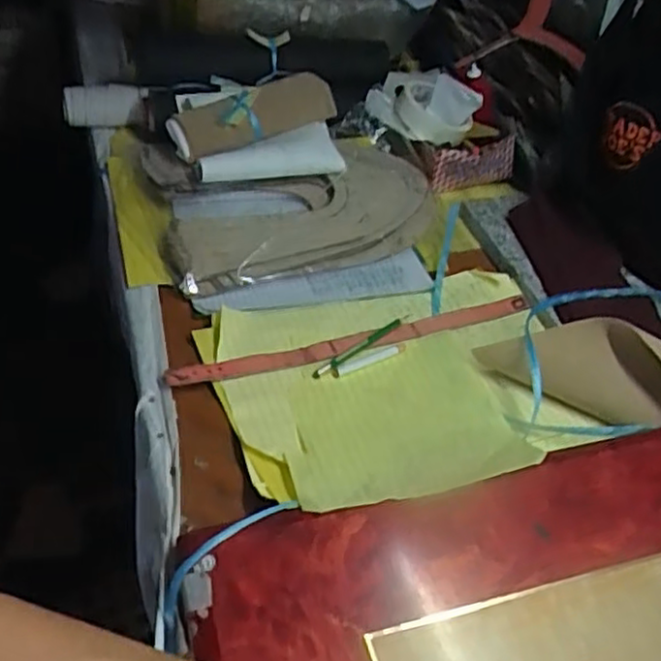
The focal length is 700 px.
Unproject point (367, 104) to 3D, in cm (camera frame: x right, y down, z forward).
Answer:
(4.7, -28.8, 88.9)

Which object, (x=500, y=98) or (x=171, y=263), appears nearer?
(x=171, y=263)

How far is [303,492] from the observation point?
502mm

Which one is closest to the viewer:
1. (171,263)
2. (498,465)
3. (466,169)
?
(498,465)

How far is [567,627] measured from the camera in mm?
449

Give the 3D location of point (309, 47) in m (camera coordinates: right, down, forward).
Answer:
(-0.029, -0.399, 0.985)

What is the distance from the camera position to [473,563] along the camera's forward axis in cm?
47.4

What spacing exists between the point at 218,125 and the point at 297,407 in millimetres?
374

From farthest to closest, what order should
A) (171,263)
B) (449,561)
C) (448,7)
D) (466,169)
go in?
(448,7), (466,169), (171,263), (449,561)

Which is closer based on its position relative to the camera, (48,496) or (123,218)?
(123,218)

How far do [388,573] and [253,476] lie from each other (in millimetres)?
125

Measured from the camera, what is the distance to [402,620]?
444 mm

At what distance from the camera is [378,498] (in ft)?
1.652

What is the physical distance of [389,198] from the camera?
0.821 meters

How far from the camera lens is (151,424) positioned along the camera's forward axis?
1.854 ft

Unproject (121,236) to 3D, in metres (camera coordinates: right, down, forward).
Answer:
(-0.213, -0.096, 0.713)

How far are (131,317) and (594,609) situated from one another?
45.9 cm

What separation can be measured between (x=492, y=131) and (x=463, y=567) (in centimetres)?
64.6

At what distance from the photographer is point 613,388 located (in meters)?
0.608

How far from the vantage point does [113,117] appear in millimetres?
861

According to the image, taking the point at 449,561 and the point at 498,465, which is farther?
the point at 498,465

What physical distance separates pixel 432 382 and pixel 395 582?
0.219m

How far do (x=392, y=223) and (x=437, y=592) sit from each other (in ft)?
1.474
